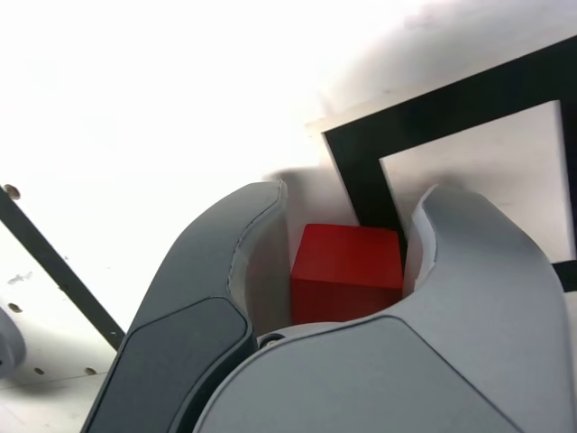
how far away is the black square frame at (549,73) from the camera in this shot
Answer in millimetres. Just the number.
116
